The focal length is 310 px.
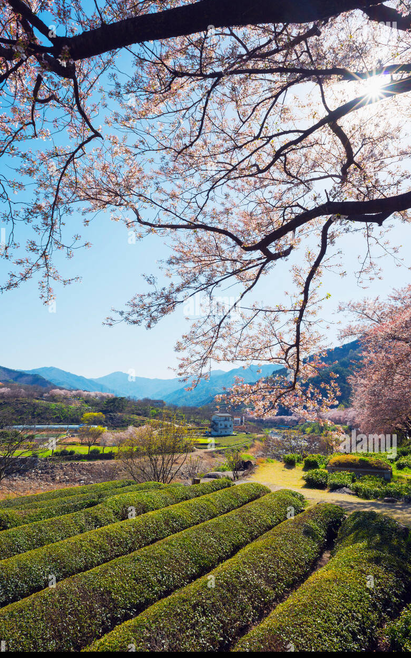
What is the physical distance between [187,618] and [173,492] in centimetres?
673

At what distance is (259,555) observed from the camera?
20.2ft

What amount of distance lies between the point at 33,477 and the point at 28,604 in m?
35.9

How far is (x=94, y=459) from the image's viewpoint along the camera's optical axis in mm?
44041

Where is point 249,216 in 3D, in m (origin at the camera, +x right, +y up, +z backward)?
(1.02, 2.59, -7.09)

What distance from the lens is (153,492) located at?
1072 cm

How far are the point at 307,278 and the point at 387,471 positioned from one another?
1311 centimetres

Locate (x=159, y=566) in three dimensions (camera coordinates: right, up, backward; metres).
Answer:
(-0.93, -4.78, -6.20)

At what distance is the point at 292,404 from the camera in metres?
6.51

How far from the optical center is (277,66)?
521 centimetres

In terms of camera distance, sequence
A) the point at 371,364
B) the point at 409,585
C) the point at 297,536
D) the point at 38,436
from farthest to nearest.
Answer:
the point at 38,436
the point at 371,364
the point at 297,536
the point at 409,585

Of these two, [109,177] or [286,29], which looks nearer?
[286,29]

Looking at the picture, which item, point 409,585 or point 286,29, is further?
point 409,585

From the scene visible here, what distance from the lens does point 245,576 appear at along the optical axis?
217 inches

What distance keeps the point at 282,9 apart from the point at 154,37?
110 centimetres

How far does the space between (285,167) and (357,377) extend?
1878cm

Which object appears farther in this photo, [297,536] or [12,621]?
[297,536]

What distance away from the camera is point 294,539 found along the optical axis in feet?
22.5

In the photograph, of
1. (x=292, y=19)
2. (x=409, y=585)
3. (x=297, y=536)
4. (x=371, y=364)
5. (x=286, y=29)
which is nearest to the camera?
(x=292, y=19)

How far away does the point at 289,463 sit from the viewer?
19.4m

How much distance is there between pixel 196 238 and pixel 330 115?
140 inches
